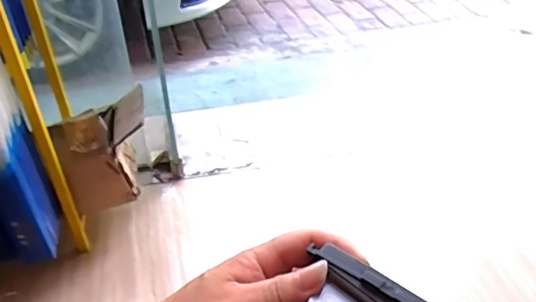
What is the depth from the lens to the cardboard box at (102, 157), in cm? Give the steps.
Edges: (94, 109), (129, 202)
Real size across the line of sight ≈ 21.0 cm
Apparent size = √((129 - 94)² + (202 - 109)²) = 99 px
Focal length ≈ 510 px
Depth = focal length × real size / apparent size = 510 × 21.0 / 99 = 108.2 cm
